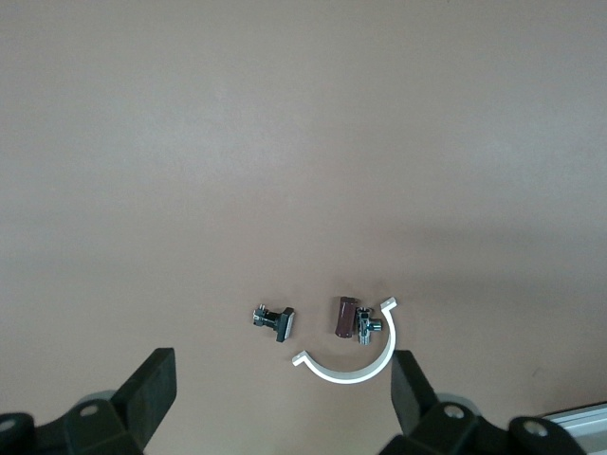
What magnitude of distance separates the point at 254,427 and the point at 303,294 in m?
0.265

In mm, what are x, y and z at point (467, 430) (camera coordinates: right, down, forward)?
(42, 53, 96)

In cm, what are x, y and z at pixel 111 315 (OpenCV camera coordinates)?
(-34.5, 14.8, 64.6)

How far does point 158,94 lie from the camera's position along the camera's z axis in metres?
0.585

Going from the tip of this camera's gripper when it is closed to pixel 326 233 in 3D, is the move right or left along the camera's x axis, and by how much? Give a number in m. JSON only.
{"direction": "right", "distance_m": 0.043}

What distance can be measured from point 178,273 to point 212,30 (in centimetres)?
39.5

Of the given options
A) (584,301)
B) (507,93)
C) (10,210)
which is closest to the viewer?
(507,93)

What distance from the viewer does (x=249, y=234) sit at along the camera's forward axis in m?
0.608

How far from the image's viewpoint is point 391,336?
0.595m

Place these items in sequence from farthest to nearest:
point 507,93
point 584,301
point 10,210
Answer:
point 10,210
point 584,301
point 507,93

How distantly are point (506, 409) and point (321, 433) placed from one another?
321mm

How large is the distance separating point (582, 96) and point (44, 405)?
41.34 inches

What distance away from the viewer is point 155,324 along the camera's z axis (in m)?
0.643

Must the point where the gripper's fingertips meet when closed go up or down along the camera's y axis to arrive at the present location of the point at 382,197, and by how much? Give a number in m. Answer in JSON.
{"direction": "up", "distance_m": 0.116}

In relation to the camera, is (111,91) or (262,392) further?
(262,392)

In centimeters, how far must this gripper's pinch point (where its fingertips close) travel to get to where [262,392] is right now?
53.5

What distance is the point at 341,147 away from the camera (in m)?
0.577

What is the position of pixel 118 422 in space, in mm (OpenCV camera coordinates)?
(-56, 57, 109)

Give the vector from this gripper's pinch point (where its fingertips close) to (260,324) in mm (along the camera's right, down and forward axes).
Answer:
(-66, 92, 444)

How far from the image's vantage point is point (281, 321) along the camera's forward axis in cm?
59.3

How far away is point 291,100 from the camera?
57.3cm

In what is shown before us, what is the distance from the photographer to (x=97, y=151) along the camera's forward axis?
0.606 metres

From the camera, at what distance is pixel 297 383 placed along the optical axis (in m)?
0.639

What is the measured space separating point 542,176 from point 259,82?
462mm

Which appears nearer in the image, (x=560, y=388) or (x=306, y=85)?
(x=306, y=85)

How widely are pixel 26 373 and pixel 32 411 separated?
0.246 feet

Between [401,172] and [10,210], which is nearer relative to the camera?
[401,172]
